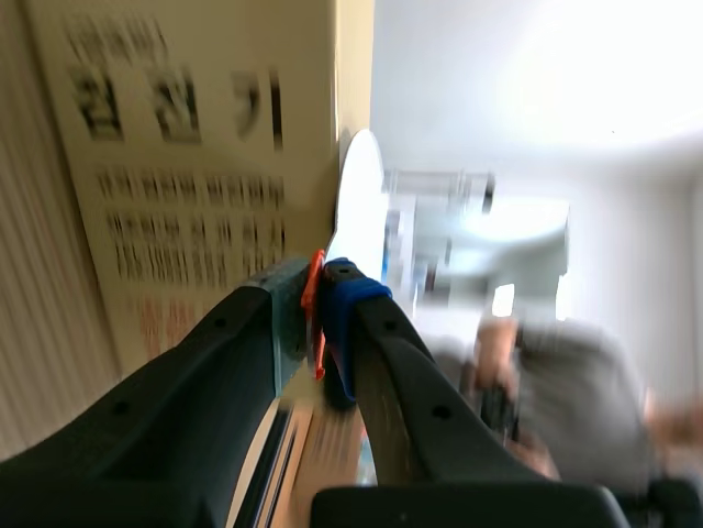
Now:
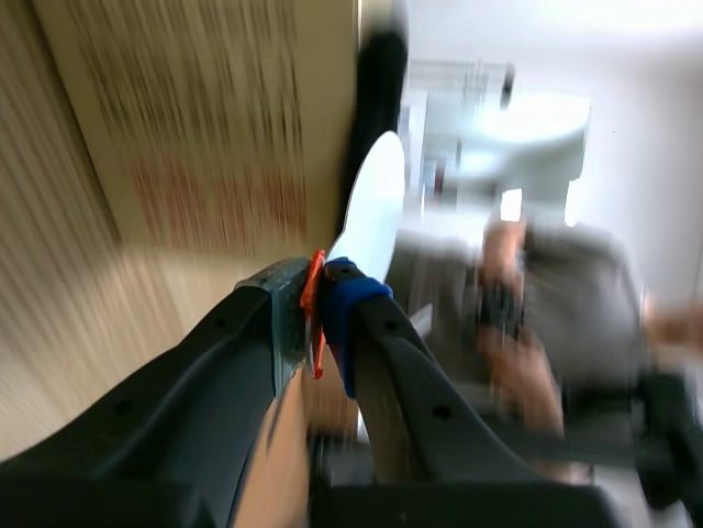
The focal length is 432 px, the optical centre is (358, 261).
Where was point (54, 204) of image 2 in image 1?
[64, 340]
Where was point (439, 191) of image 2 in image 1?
[431, 290]
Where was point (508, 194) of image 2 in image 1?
[500, 289]
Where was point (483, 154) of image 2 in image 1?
[472, 253]
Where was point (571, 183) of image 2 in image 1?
[561, 278]
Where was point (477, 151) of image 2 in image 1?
[466, 250]
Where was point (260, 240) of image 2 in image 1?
hidden
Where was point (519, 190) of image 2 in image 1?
[511, 285]
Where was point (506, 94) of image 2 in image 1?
[488, 199]
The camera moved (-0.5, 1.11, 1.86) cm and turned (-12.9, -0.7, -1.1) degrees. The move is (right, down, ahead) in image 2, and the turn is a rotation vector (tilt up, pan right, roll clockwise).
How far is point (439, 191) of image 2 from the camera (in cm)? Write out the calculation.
Match in image 1: (431, 290)
Lens distortion: small
Without the rotation = (431, 290) rotated by (12.9, 0.7, 1.1) degrees = (438, 194)
Shift in y = 194 - 191 = 3 px, too small to triangulate
Depth by eye ≈ 254.8 cm
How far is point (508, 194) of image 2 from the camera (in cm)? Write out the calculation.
Match in image 1: (500, 289)
Lens distortion: small
Without the rotation = (500, 289) rotated by (12.9, 0.7, 1.1) degrees = (508, 194)
Shift in x = 508 - 508 = 0 px, too small to triangulate
Depth by eye ≈ 248.0 cm
